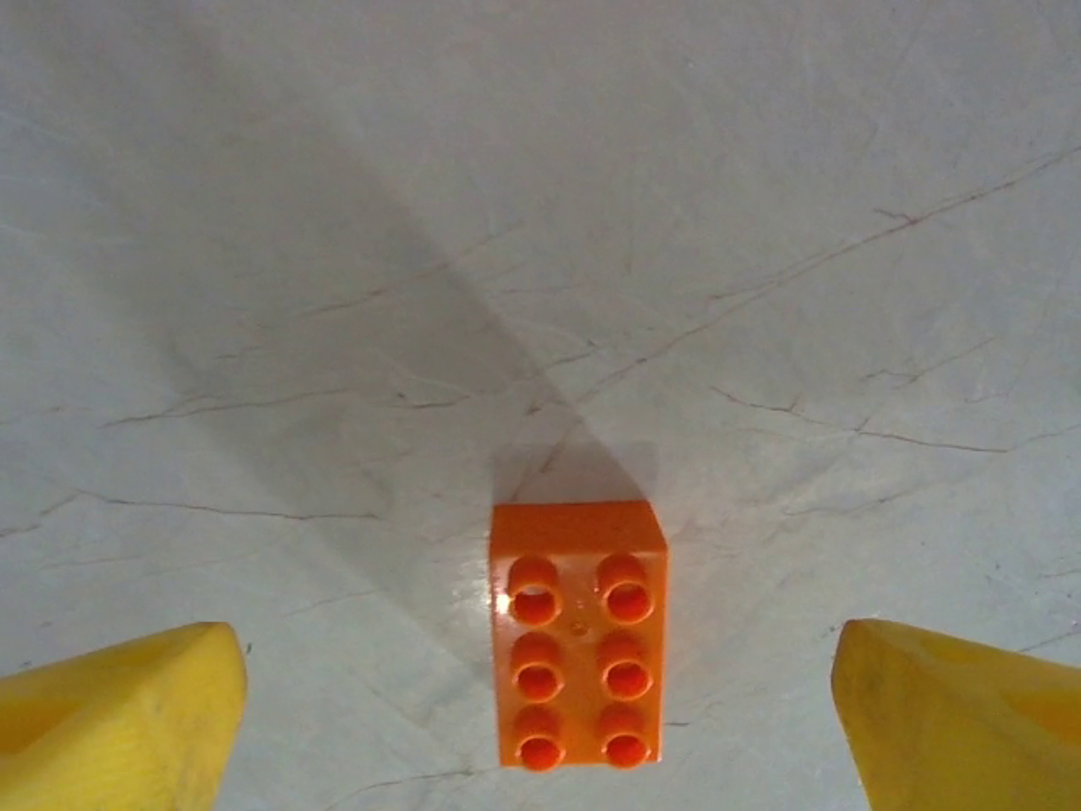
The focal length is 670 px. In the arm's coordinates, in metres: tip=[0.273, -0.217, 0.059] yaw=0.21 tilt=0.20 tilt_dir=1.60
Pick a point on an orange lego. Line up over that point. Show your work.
Orange lego: pixel (576, 570)
Spot straight below the gripper: (530, 576)
Error right in the picture ≈ 0.008 m
Error up in the picture ≈ 0.000 m
Picture right, in the arm's axes = (cos(yaw), sin(yaw)) = (cos(0.21), sin(0.21)) = (0.978, 0.208)
Picture up, in the arm's axes = (-sin(yaw), cos(yaw)) = (-0.208, 0.978)
Move = error right × picture right + error up × picture up = 0.008 × (0.978, 0.208) + 0.000 × (-0.208, 0.978) = (0.008, 0.002) m
Goal = tip + move = (0.273, -0.217) + (0.008, 0.002) = (0.281, -0.215) m
Distance to move = √(0.008² + 0.002²) = 0.008 m
Lined up before moving (within 0.02 m)? 0.008 < 0.02, so yes
